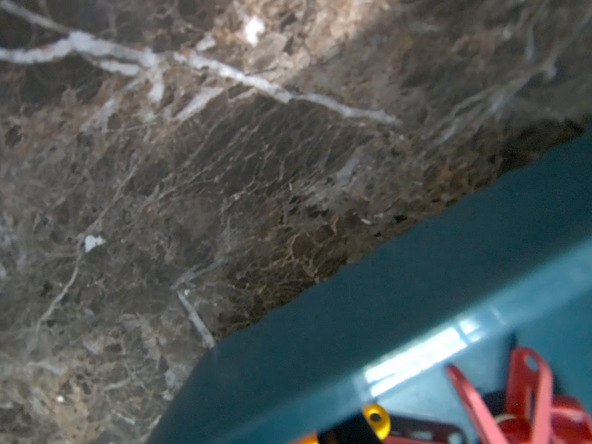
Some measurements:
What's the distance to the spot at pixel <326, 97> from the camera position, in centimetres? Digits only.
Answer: 9.3
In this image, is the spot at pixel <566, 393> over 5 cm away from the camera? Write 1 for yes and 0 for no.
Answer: 1
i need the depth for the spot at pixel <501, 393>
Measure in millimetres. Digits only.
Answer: 106
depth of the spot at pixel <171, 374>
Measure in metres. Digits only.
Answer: 0.106
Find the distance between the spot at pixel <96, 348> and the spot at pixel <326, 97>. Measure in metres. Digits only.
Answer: 0.137
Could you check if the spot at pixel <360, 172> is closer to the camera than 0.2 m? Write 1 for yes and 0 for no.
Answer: 1
